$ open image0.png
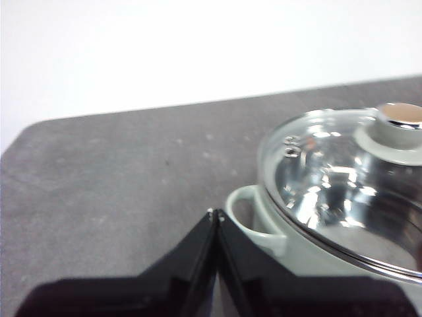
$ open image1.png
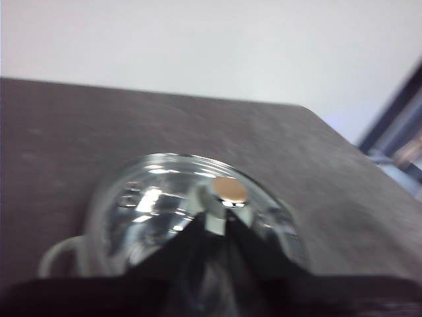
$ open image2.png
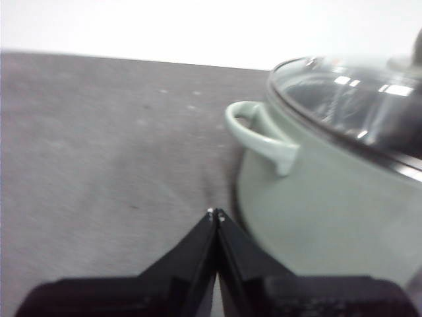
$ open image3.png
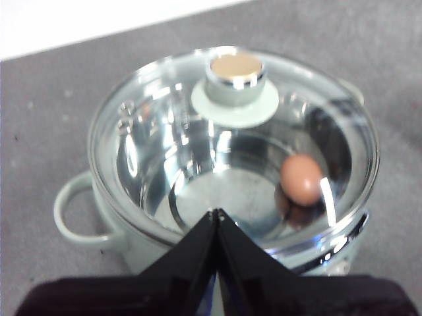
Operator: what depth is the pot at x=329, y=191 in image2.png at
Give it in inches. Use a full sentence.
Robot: The distance from the camera to the pot at x=329, y=191 in image2.png is 7.3 inches.
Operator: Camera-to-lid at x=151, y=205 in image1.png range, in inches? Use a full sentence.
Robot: The depth of the lid at x=151, y=205 in image1.png is 13.4 inches.
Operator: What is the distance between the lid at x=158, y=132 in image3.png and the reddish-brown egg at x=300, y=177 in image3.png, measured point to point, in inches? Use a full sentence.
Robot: The distance separating the lid at x=158, y=132 in image3.png and the reddish-brown egg at x=300, y=177 in image3.png is roughly 5.9 inches.
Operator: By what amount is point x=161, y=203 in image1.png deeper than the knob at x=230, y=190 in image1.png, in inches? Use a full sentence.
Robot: Compared with the knob at x=230, y=190 in image1.png, point x=161, y=203 in image1.png is farther from the lens by 2.6 inches.
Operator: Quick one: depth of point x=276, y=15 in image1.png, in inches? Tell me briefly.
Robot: Point x=276, y=15 in image1.png sits 33.2 inches from the camera.
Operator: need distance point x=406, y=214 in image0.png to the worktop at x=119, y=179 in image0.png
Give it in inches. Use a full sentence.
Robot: Between point x=406, y=214 in image0.png and the worktop at x=119, y=179 in image0.png, the distance is 17.0 inches.
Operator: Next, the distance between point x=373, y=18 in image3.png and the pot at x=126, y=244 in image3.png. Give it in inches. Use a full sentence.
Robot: The straight-line distance between point x=373, y=18 in image3.png and the pot at x=126, y=244 in image3.png is 29.8 inches.
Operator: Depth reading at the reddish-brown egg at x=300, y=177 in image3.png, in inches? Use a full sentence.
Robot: From the look of it, the reddish-brown egg at x=300, y=177 in image3.png is 11.5 inches from the camera.
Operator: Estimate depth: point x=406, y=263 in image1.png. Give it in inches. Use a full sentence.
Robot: Along the camera's viewing axis, point x=406, y=263 in image1.png is 24.2 inches out.
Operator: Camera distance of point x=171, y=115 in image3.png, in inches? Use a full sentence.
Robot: The estimated depth of point x=171, y=115 in image3.png from the camera is 12.2 inches.
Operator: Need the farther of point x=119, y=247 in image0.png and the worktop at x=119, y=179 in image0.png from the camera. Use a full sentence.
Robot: Between the worktop at x=119, y=179 in image0.png and point x=119, y=247 in image0.png, the one that lies farther from the camera is the worktop at x=119, y=179 in image0.png.
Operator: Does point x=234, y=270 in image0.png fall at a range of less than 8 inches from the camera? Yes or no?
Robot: Yes.
